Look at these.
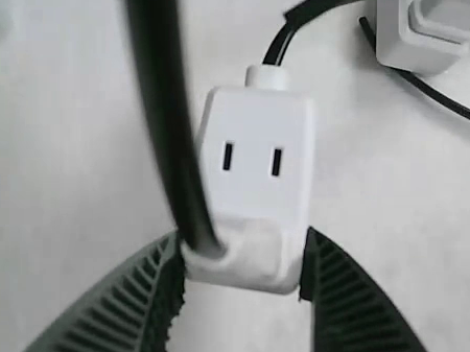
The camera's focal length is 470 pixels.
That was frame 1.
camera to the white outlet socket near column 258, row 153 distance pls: ~12.3 centimetres
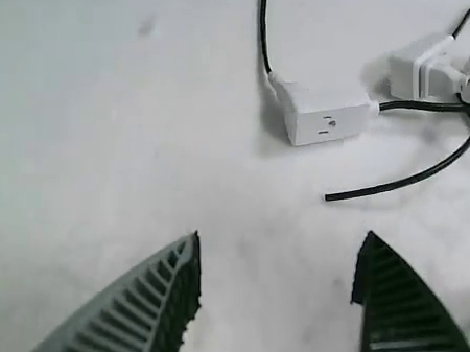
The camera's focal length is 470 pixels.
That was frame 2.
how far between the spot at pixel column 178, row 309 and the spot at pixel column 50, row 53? ~24.6 centimetres
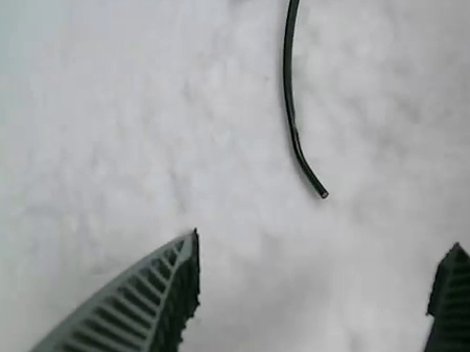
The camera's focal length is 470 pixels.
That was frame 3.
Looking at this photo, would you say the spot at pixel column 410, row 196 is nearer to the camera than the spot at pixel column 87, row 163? Yes
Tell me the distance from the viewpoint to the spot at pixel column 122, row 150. ~20.4 centimetres
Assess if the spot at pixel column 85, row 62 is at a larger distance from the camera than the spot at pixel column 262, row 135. Yes
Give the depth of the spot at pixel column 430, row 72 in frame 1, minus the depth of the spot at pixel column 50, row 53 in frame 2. -12.6 centimetres
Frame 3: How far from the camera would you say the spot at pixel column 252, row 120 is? ~18.9 centimetres
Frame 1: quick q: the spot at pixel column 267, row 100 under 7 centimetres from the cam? No
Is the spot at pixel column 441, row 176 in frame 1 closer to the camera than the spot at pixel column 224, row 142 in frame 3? Yes
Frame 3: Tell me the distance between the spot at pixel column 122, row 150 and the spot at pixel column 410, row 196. ~11.6 centimetres
